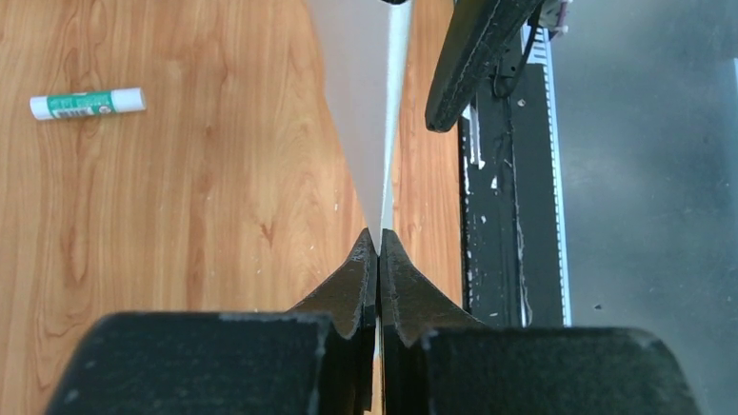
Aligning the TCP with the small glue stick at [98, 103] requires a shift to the left.
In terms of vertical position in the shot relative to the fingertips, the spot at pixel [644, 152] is further up.
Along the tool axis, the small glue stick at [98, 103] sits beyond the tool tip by 0.195 metres.
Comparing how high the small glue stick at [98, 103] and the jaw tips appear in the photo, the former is higher.
